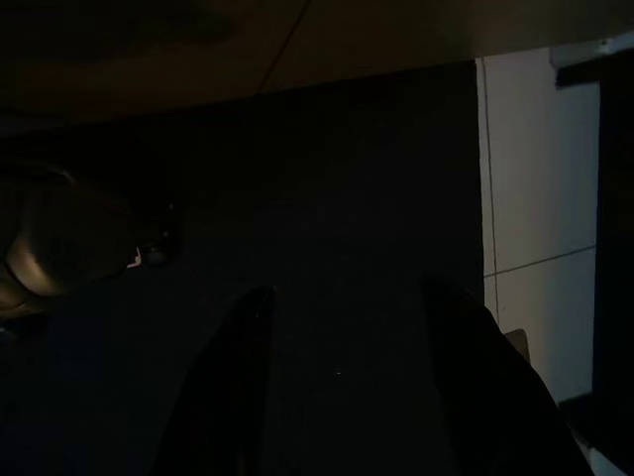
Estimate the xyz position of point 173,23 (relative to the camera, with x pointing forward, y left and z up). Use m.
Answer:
(0.206, 0.075, 0.108)

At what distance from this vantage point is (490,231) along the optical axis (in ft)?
2.578

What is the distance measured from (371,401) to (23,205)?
699 millimetres

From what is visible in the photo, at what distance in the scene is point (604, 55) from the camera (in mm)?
638

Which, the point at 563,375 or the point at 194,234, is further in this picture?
the point at 563,375

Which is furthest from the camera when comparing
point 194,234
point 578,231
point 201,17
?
point 578,231

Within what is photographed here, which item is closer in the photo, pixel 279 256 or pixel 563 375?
pixel 279 256

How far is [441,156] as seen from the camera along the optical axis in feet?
2.367

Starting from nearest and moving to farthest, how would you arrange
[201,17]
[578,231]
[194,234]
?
[201,17]
[194,234]
[578,231]

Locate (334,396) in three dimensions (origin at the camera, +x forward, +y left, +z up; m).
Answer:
(0.759, -0.027, -0.310)

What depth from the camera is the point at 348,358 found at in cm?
74.9

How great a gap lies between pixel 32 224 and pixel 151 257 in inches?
13.65

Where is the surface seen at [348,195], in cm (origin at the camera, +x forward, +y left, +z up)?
(68.5, -4.8, 6.2)

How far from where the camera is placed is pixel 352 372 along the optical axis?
75.7 centimetres

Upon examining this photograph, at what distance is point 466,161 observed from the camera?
2.421 feet

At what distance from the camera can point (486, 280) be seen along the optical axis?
2.662ft

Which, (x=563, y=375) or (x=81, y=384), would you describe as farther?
(x=563, y=375)

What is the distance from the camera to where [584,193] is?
2.730 ft

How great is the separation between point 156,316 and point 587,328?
3.012 feet

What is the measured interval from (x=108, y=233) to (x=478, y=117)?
649 millimetres

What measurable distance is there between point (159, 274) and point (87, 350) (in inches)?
6.43

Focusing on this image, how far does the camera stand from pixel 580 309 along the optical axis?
89.6 cm

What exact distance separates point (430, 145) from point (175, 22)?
22.66 inches
